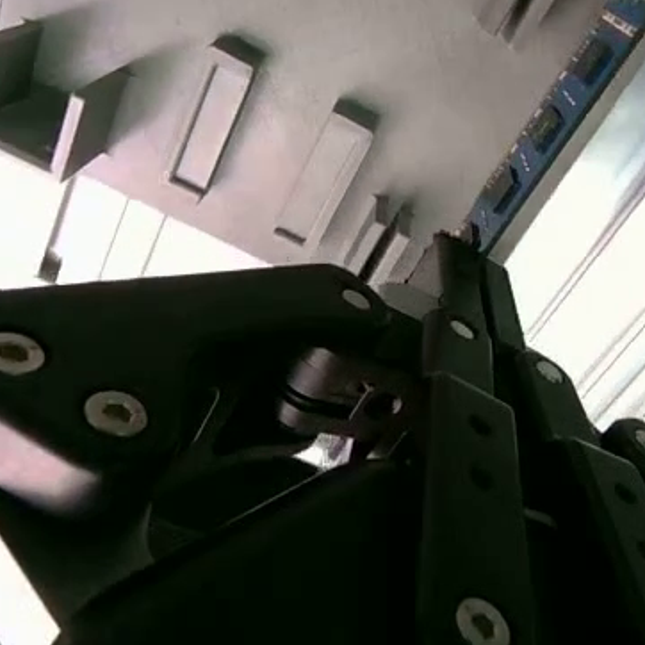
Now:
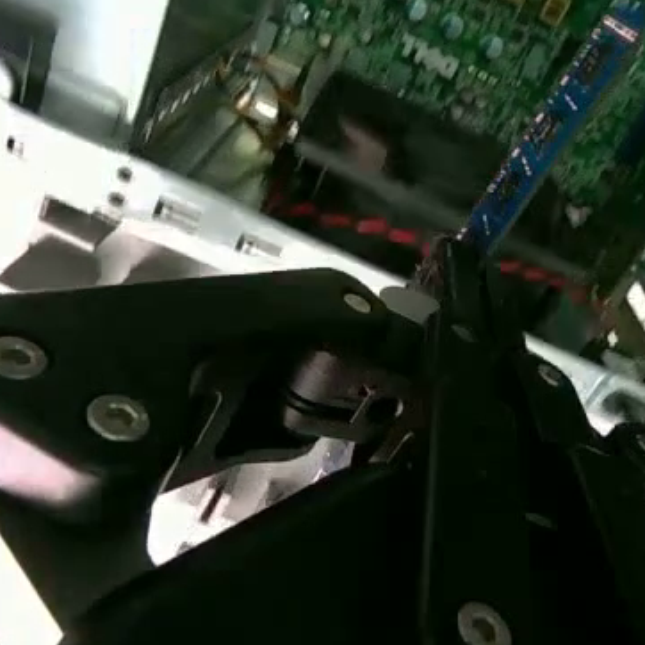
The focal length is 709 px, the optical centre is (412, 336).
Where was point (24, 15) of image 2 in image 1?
out of view
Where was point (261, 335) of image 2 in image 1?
on the gripper
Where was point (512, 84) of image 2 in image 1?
out of view
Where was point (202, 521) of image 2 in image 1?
hidden
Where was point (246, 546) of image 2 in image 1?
on the gripper
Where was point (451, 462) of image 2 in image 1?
on the gripper
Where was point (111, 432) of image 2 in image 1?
on the gripper
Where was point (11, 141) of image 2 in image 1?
out of view
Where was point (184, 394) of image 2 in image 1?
on the gripper
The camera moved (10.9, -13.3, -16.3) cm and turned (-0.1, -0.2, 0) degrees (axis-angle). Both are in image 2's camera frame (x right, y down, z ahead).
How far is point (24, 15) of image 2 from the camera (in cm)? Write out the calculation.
Same point in image 1: out of view, so can't triangulate
Estimated depth ≈ 16.7 cm
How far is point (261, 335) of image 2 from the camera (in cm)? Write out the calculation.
Same point in image 1: it moves with the camera, so can't triangulate
Estimated depth ≈ 10.0 cm
